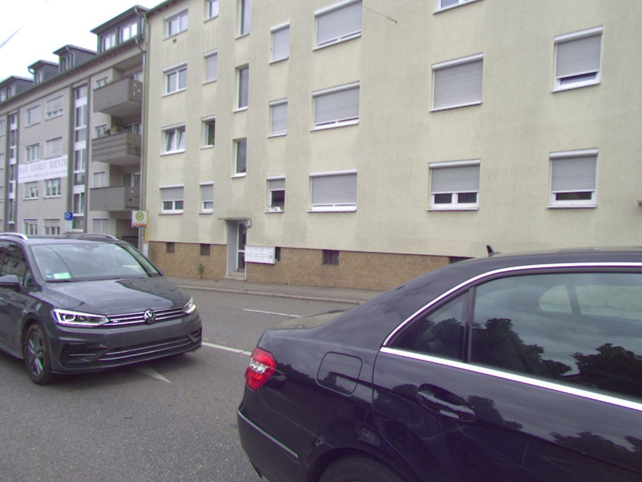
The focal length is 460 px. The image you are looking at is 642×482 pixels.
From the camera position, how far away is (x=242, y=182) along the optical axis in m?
19.6

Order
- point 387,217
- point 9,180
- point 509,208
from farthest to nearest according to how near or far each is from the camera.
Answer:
point 9,180 → point 387,217 → point 509,208

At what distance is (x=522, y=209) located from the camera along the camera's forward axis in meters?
12.0

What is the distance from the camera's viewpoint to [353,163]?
15767 millimetres

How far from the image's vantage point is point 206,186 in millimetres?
21336

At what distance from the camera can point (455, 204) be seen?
13451mm

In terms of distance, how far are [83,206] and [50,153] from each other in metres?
7.47

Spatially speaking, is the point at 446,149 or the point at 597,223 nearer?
the point at 597,223

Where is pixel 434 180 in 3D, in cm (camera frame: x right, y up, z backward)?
(345, 178, -1386)

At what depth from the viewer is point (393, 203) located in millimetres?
14660

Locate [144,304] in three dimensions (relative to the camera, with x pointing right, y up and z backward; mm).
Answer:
(-1989, -702, -5324)

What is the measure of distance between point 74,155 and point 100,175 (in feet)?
14.4

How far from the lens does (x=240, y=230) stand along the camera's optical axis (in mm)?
20253

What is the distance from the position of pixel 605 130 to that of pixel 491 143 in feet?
9.10

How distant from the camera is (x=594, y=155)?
36.2ft

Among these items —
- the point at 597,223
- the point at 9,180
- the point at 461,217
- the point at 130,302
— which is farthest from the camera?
the point at 9,180

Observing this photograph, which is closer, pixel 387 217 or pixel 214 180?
pixel 387 217

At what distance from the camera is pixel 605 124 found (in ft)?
35.5

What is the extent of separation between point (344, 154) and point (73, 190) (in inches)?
906

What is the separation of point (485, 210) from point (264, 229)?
907 centimetres

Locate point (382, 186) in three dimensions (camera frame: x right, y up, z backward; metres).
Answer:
(2.01, 1.72, -14.93)

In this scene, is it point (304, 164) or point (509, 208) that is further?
point (304, 164)

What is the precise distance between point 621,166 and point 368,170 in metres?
7.25
